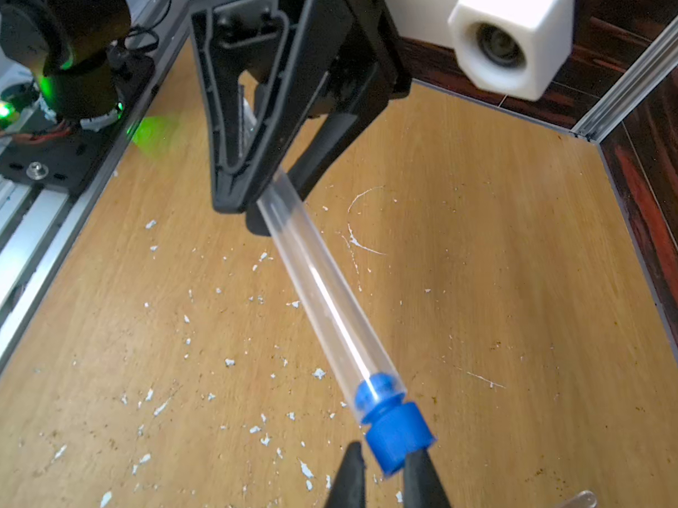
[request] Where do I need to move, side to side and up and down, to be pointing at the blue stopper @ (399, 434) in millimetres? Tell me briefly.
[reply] You'd go 6 millimetres right and 3 millimetres up.
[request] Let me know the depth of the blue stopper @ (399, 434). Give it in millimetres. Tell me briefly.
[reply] Maybe 98 millimetres.
